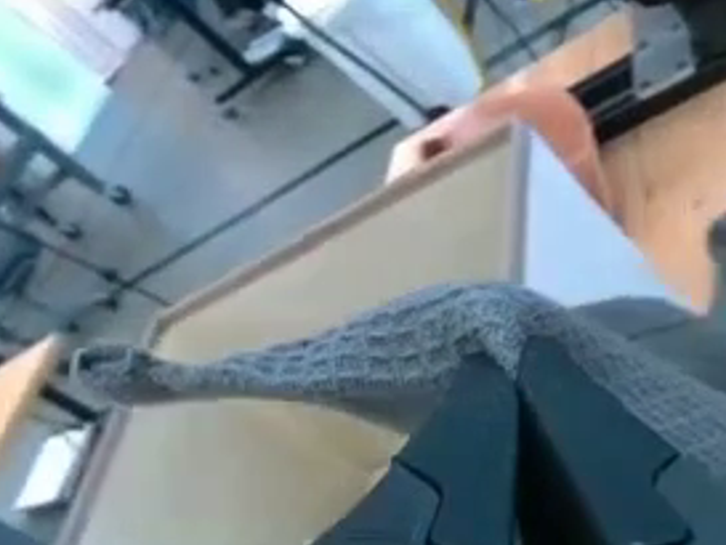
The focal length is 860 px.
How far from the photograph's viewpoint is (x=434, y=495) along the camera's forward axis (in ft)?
0.221

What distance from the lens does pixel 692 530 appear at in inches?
2.39

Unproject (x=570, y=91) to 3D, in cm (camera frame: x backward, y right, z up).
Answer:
(-71.1, 17.6, 15.3)

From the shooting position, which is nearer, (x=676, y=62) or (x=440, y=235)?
(x=440, y=235)

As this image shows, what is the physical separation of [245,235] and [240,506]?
2851 millimetres

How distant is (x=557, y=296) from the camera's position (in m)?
0.348

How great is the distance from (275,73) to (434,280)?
12.735 feet

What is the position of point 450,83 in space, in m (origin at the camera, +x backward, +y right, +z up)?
(-2.873, 0.301, 0.638)

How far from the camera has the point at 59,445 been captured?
3013 mm

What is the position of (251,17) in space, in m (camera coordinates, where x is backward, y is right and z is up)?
(-3.987, -0.505, 1.179)

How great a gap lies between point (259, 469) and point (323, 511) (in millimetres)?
54

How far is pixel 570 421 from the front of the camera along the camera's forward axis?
8.2 centimetres

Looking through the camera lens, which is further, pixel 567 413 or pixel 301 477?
pixel 301 477

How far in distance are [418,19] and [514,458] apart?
2771mm

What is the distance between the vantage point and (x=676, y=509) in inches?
2.51

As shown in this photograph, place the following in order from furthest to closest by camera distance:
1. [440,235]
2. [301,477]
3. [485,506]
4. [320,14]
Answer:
[320,14]
[301,477]
[440,235]
[485,506]

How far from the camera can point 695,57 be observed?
0.623m

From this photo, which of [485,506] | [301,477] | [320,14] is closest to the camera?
[485,506]

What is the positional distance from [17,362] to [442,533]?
1.904 meters

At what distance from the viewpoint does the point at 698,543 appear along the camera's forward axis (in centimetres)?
5.9

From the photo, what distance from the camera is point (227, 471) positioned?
53.6 cm

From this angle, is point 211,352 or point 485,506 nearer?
point 485,506

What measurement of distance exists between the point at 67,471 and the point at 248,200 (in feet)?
4.002
